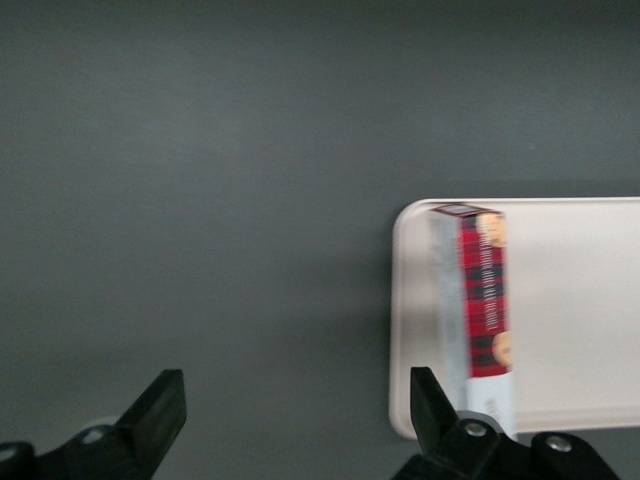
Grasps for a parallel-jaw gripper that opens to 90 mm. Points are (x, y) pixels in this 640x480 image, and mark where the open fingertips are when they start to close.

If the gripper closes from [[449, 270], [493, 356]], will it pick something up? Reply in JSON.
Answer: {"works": false, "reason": "too_narrow"}

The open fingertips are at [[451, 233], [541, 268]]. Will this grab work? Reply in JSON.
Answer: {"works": false, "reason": "finger_hits_object"}

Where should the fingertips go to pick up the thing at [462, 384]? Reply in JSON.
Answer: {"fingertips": [[429, 324], [514, 314]]}

